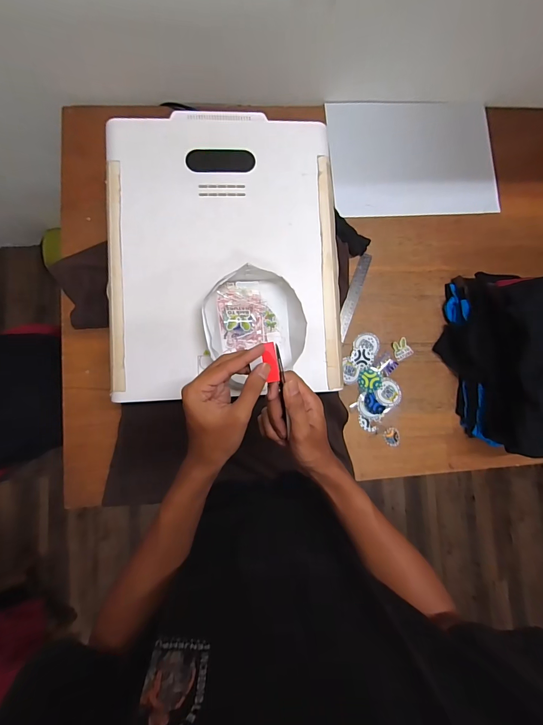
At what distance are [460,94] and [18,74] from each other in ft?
5.661

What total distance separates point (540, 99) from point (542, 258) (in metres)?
0.388

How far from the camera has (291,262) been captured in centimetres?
59.2

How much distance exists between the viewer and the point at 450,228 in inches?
31.58

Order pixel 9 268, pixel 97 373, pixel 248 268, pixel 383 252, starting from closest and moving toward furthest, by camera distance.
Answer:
pixel 248 268
pixel 97 373
pixel 383 252
pixel 9 268

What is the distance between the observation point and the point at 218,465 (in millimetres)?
360

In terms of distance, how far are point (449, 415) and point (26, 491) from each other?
160.0 centimetres

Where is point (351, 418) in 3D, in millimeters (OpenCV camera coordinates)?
(182, 126, 756)

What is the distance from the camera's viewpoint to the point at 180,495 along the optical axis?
0.358 meters

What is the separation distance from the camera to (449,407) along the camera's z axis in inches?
30.49

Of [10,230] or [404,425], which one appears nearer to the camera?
[404,425]

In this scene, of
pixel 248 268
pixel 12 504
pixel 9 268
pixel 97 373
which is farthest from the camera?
pixel 9 268

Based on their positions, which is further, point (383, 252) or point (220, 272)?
point (383, 252)

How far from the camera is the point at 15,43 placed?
1.355 meters

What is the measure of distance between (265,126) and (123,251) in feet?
1.138

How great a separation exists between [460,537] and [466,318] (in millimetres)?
1311

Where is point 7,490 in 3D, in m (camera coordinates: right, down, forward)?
(-1.099, 0.534, 1.386)

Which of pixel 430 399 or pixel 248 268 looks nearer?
pixel 248 268

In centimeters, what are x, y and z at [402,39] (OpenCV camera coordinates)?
(30.0, -74.0, 76.3)

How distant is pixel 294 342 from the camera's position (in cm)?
57.8

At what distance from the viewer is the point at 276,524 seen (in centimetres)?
44.4

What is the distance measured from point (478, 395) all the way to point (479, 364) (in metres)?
0.069

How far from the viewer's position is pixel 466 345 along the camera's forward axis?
746 millimetres
